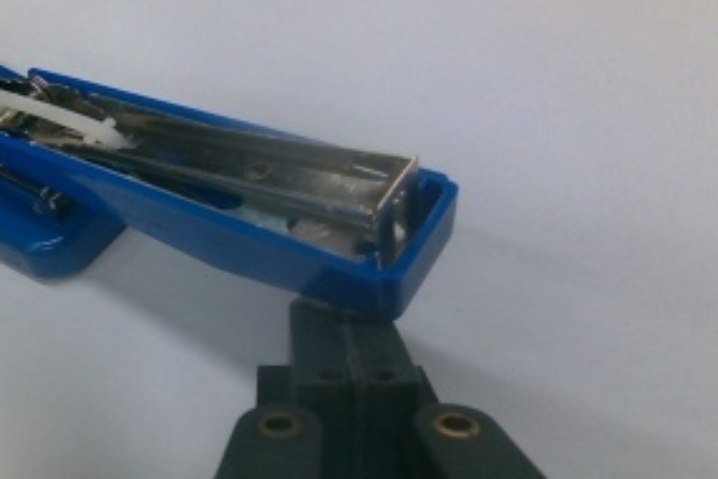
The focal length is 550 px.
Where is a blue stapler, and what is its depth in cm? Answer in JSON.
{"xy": [39, 160], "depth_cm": 12.1}
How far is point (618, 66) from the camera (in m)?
0.169
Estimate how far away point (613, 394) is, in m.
0.112
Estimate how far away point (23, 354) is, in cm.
12.9
